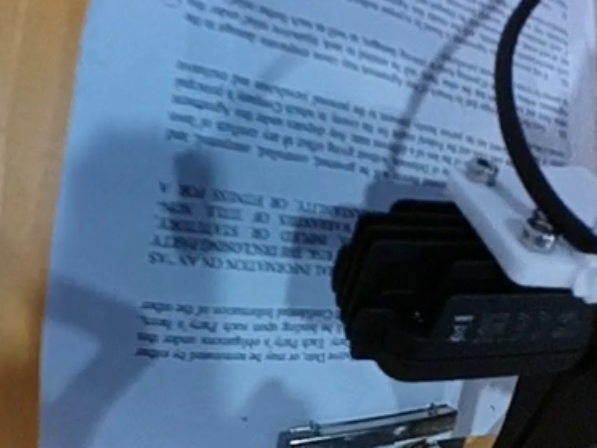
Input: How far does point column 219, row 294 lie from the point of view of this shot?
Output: approx. 14.5 cm
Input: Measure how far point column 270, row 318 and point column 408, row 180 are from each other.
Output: approx. 6.1 cm
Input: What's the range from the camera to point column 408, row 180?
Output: approx. 17.1 cm
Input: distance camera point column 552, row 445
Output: approx. 13.3 cm
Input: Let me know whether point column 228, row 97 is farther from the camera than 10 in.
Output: no
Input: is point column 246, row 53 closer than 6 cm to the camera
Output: no
